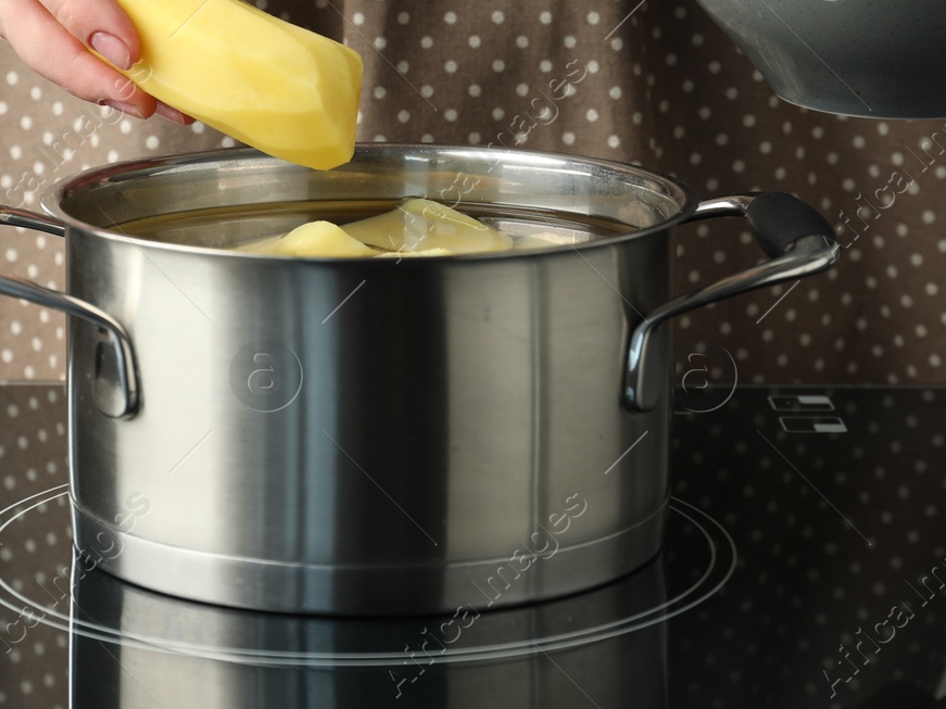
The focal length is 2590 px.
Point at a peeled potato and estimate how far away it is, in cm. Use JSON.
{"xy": [228, 54], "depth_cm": 81.6}
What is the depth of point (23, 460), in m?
0.913
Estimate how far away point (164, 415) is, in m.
0.776
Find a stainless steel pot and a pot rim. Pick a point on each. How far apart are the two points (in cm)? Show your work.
Stainless steel pot: at (370, 381), depth ~ 75.6 cm
Pot rim: at (364, 148), depth ~ 88.4 cm
Difference in the image plane ~ 6.9 cm
Depth difference = 88.4 - 75.6 = 12.8 cm
Total distance = sqrt(difference in the image plane**2 + depth difference**2) = sqrt(6.9**2 + 12.8**2) = 14.5 cm
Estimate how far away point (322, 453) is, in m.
0.763
